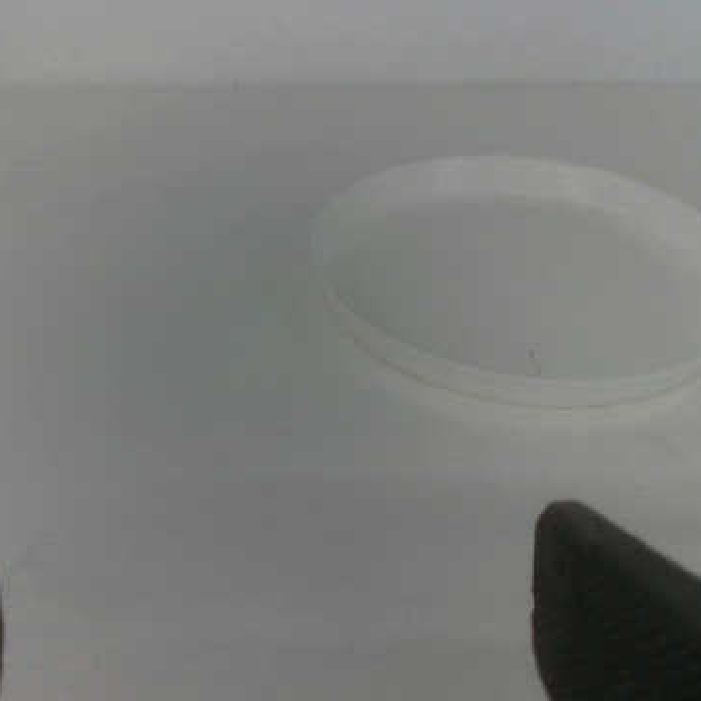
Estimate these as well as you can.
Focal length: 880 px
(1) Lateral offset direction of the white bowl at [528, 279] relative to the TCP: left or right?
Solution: Right.
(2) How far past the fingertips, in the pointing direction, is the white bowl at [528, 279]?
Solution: 28.3 centimeters.
